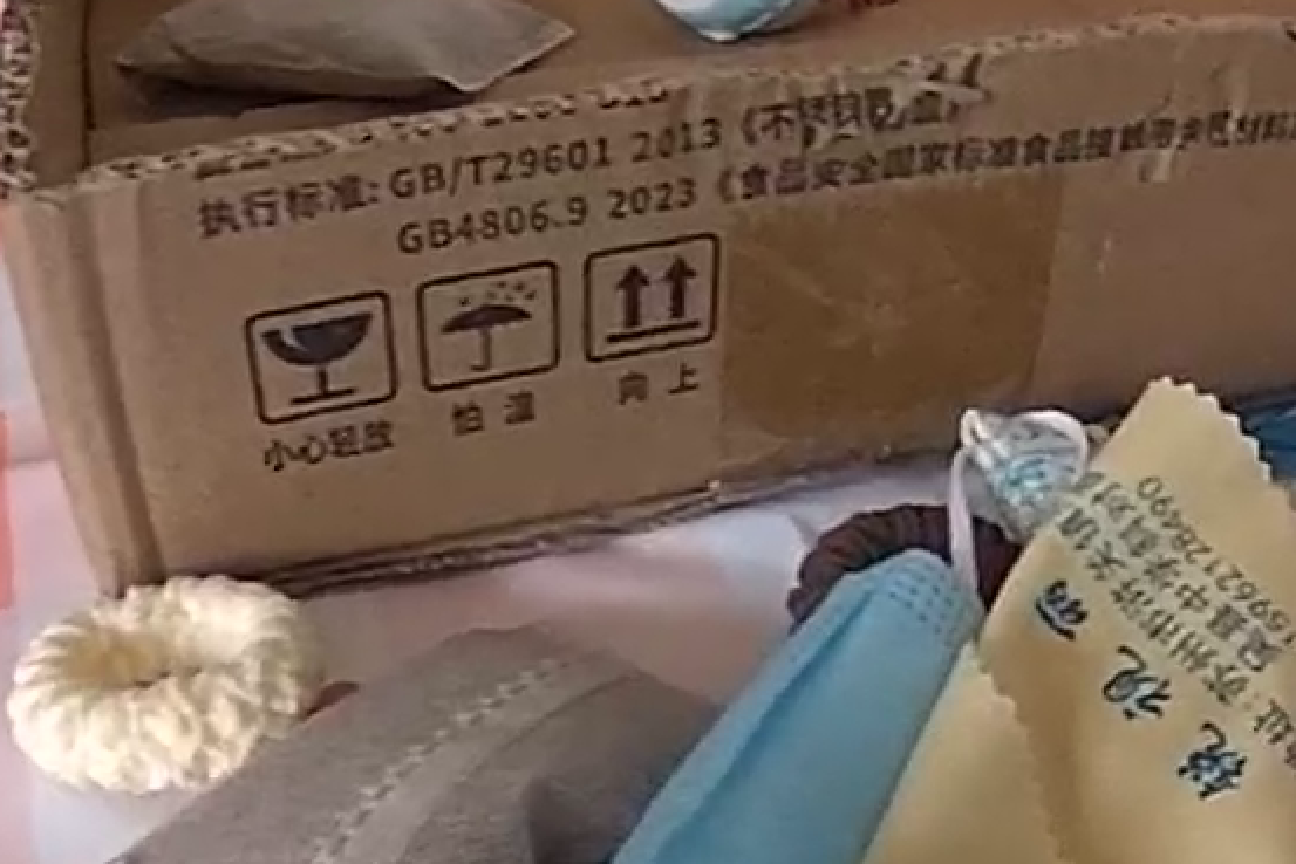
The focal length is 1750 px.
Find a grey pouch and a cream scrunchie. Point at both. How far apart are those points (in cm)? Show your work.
Grey pouch: pixel (338, 45), depth ≈ 33.6 cm
Cream scrunchie: pixel (167, 677), depth ≈ 24.3 cm
Gap in the image plane ≈ 12.9 cm
Depth gap = 33.6 - 24.3 = 9.3 cm
Straight-line distance = sqrt(gap in the image plane^2 + depth gap^2) = sqrt(12.9^2 + 9.3^2) = 15.9 cm
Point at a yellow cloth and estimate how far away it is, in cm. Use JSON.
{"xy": [1158, 801], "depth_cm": 21.4}
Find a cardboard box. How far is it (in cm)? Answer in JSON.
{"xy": [830, 380], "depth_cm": 26.9}
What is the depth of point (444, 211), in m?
0.23
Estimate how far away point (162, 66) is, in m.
0.35
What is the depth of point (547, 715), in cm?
22.0
